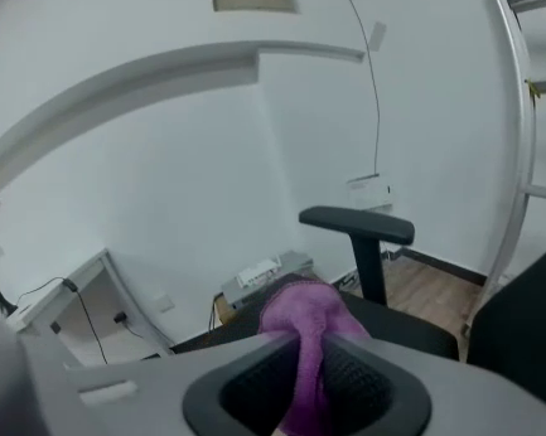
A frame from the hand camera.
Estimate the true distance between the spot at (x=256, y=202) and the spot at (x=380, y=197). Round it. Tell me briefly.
That's roughly 29 inches.
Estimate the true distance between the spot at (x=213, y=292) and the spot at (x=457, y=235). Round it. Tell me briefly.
That's roughly 55 inches.
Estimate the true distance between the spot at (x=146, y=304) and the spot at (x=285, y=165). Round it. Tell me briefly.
That's roughly 40 inches.
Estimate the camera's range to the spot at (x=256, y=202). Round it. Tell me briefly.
Maybe 39 inches.
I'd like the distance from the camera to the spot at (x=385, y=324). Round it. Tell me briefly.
Looks like 11 inches.
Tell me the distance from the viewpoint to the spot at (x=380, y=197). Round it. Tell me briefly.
Roughly 41 inches.
